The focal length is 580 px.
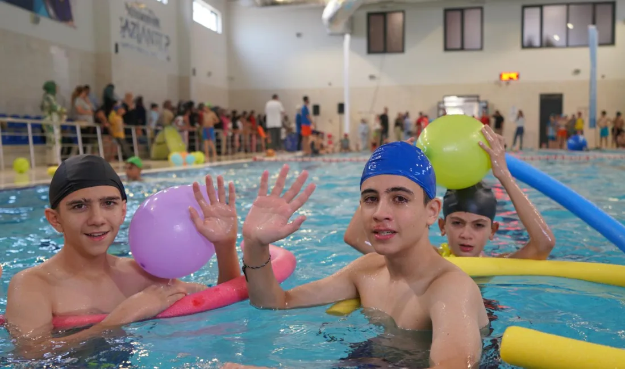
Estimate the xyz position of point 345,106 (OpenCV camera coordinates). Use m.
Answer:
(1.38, -3.24, 24.08)

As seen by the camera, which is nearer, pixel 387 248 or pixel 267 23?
pixel 387 248

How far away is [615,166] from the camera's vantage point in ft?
43.8

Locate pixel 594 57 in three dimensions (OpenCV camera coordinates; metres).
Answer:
(7.21, -3.25, 14.87)

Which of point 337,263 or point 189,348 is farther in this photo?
point 337,263

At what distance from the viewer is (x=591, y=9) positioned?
78.7ft

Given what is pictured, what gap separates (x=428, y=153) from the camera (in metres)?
2.98

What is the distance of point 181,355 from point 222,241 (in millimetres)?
575

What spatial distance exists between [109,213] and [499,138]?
1.96 m

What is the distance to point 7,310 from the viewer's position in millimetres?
2527

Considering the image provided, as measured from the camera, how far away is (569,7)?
951 inches

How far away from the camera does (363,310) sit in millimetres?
2617

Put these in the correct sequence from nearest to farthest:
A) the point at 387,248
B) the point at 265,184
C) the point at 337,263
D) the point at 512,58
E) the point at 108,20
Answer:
the point at 387,248
the point at 265,184
the point at 337,263
the point at 108,20
the point at 512,58

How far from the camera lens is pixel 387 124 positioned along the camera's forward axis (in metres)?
25.1

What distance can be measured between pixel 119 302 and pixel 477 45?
2438 centimetres

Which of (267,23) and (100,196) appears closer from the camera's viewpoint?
(100,196)

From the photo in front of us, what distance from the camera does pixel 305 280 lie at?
409 centimetres

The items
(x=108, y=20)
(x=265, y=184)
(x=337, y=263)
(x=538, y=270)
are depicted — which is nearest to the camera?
(x=265, y=184)

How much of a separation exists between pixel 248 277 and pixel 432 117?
24301 mm

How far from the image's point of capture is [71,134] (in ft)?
42.2

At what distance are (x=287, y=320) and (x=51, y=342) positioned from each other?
1039 millimetres

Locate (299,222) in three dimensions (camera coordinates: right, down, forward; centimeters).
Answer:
(-5, 15, 237)

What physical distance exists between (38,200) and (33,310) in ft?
19.4
